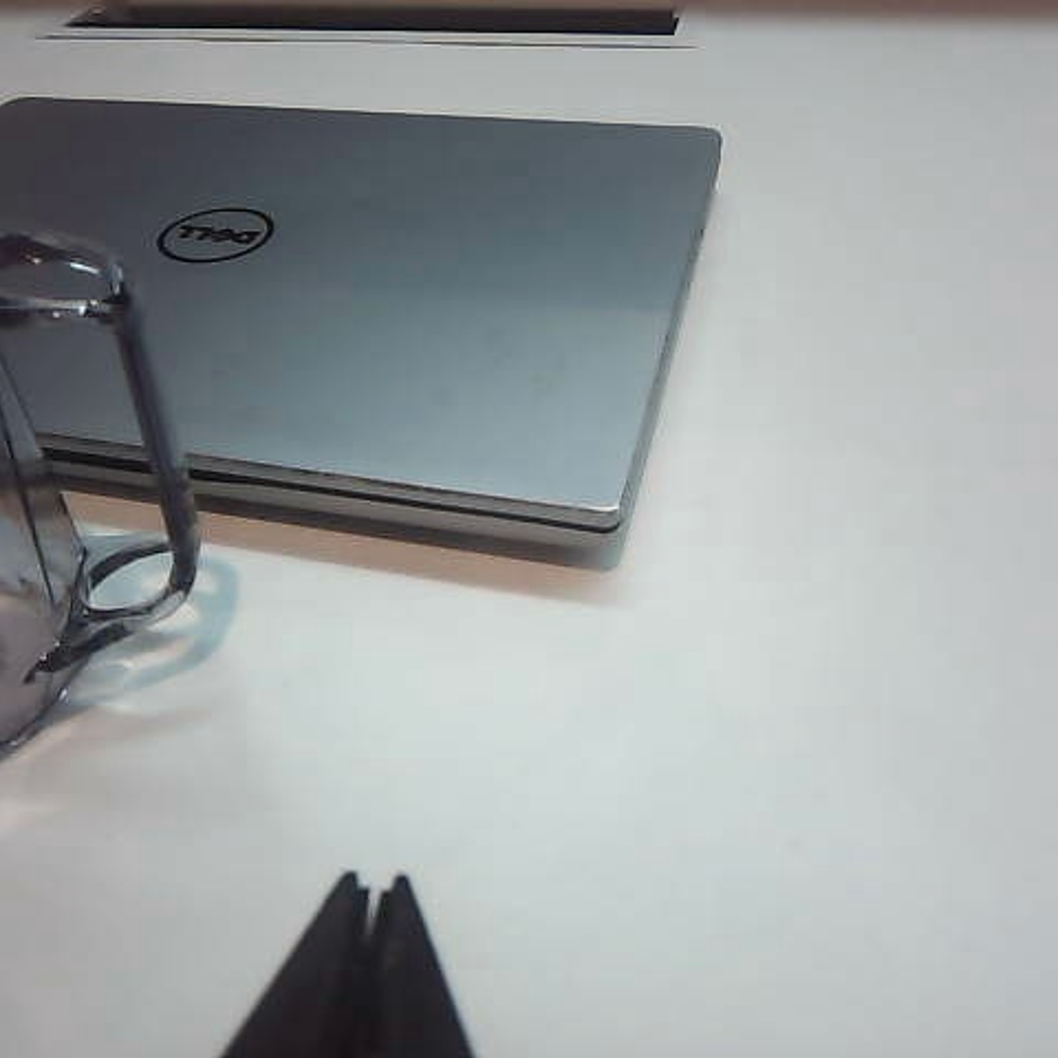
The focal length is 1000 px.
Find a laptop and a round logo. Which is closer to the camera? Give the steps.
Laptop: pixel (411, 314), depth ≈ 30.2 cm
Round logo: pixel (206, 236), depth ≈ 34.8 cm
Compare the depths: 30.2 < 34.8
Closer to the camera: laptop
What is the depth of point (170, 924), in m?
0.19
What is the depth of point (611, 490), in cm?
23.8
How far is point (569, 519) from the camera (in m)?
0.24
